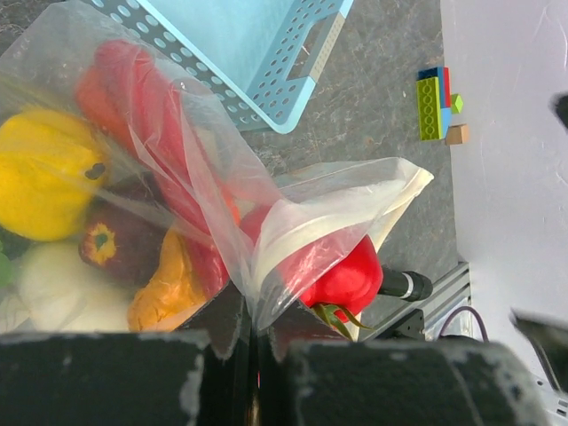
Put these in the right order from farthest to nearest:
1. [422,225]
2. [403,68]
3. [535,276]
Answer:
[535,276]
[422,225]
[403,68]

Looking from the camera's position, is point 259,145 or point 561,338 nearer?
point 561,338

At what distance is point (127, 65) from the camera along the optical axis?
0.191 m

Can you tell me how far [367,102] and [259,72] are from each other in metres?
0.201

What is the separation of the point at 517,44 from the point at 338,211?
0.695 metres

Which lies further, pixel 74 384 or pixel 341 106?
pixel 341 106

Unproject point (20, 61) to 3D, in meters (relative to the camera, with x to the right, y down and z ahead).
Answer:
(-0.172, -0.099, 0.238)

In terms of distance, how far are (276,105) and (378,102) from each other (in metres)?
0.266

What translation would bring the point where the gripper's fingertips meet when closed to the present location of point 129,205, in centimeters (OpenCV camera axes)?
(-7.6, -2.3, 6.1)

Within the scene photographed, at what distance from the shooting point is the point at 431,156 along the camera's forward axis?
67.0 cm

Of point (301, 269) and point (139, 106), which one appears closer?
point (301, 269)

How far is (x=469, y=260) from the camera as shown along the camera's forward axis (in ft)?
2.545

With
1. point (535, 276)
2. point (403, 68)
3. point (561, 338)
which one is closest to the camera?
point (561, 338)

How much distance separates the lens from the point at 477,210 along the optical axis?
74.0cm

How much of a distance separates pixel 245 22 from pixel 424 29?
1.268 feet

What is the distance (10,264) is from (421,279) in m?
0.514

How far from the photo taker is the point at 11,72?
0.783 feet

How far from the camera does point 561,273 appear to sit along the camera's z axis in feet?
2.207

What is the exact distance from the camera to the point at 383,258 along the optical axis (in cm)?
57.8

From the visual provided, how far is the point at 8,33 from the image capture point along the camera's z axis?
0.811 ft

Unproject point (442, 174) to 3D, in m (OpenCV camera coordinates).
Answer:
(0.282, -0.069, 0.702)

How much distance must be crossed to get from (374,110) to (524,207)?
348mm

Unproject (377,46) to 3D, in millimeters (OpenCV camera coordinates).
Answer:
(131, -235, 549)

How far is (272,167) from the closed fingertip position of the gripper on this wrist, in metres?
0.276

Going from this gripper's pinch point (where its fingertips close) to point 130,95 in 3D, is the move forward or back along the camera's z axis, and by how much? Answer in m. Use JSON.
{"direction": "forward", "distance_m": 0.035}

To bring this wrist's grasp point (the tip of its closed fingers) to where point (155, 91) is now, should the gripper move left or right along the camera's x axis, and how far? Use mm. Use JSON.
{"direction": "left", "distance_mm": 50}

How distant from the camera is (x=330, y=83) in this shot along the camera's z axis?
0.480m
